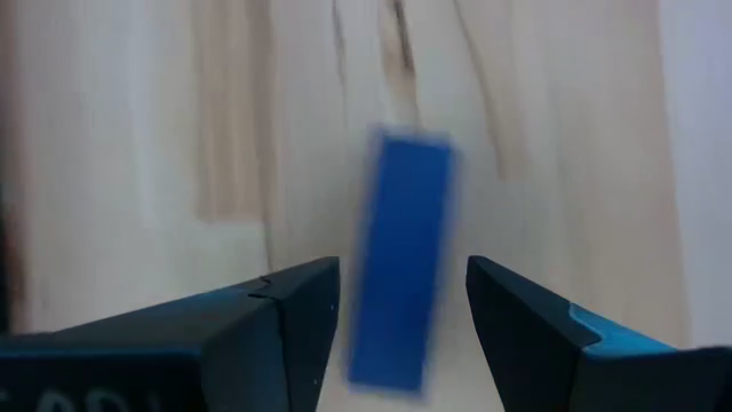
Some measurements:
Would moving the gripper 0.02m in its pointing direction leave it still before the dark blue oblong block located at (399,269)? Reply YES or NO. NO
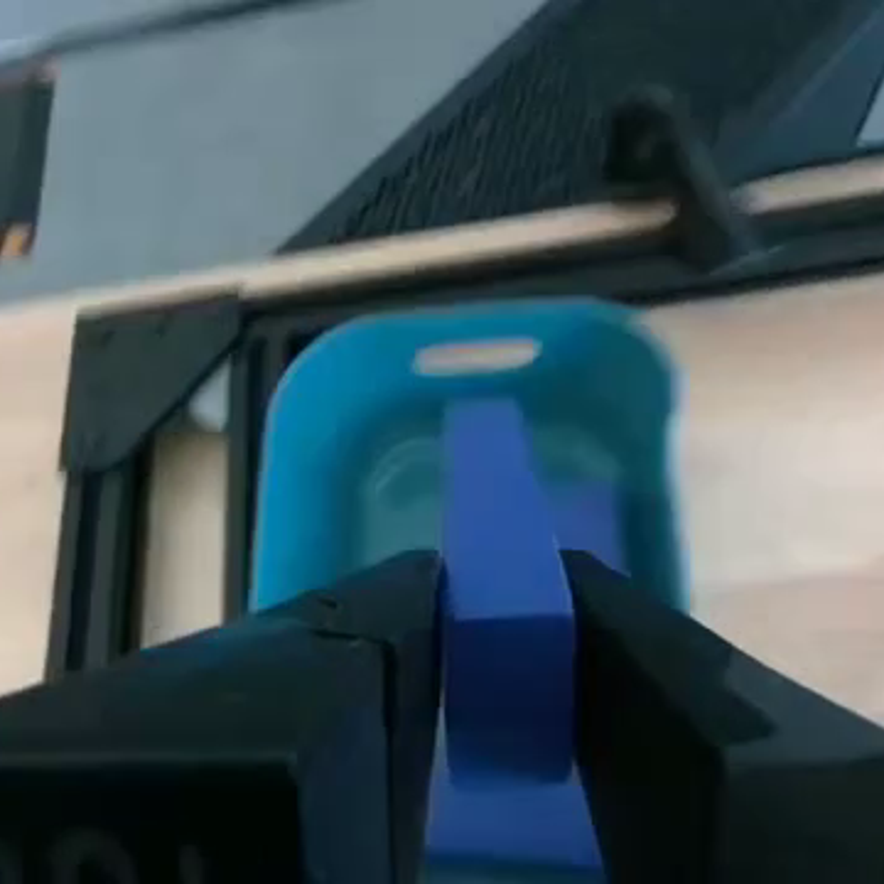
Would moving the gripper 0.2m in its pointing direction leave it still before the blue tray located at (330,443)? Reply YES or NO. NO
